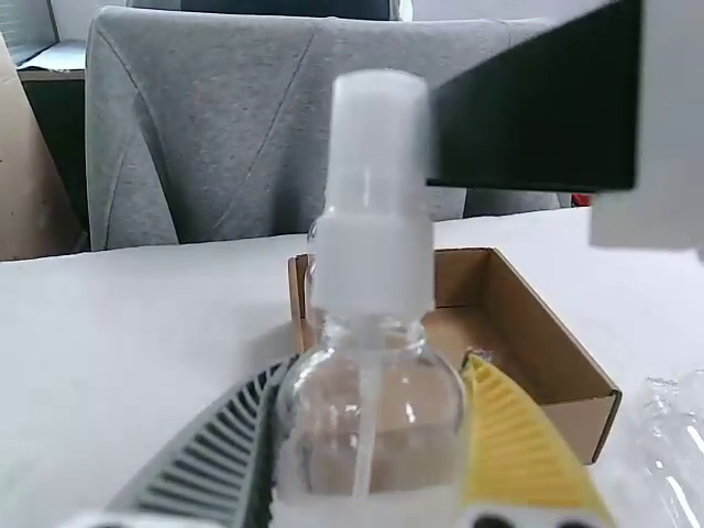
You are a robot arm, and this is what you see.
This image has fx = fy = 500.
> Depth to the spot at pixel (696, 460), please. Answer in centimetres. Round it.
25 cm
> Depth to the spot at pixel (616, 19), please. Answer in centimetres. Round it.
6 cm
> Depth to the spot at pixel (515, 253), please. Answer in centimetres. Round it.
46 cm
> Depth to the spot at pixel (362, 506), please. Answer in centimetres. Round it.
12 cm
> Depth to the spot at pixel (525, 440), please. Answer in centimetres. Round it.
11 cm
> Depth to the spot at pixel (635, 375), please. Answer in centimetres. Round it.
31 cm
